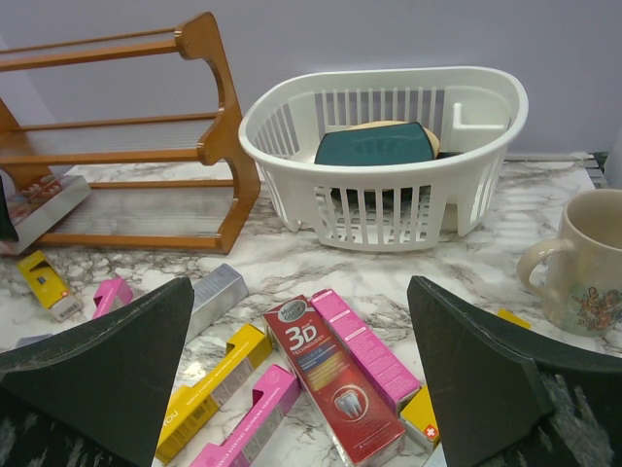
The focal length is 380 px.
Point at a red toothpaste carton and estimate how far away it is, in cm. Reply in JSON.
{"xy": [367, 433], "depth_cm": 33.1}
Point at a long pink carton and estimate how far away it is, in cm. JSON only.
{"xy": [396, 384], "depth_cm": 36.8}
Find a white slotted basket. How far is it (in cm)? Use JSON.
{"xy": [328, 106], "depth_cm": 72.6}
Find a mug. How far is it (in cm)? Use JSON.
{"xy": [579, 294], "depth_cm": 37.5}
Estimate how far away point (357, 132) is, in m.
0.67
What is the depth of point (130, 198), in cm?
77.5
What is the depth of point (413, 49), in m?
0.64
